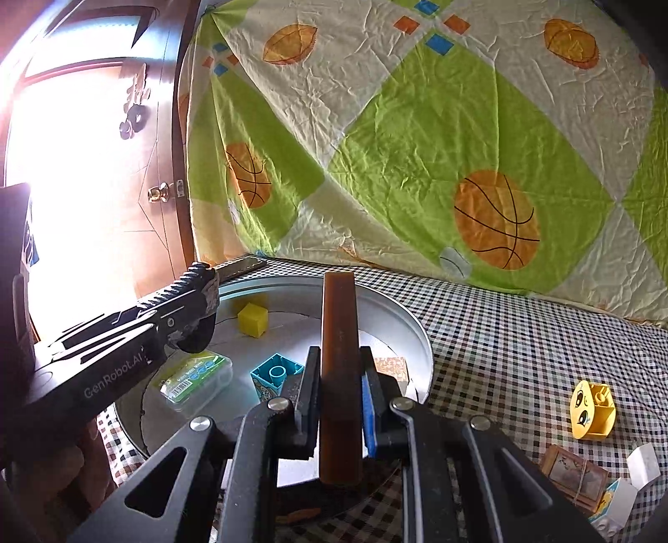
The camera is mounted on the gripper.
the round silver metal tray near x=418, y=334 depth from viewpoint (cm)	21
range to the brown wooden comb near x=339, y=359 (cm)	10
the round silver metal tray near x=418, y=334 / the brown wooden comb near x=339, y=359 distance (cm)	13
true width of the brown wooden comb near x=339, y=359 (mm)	16
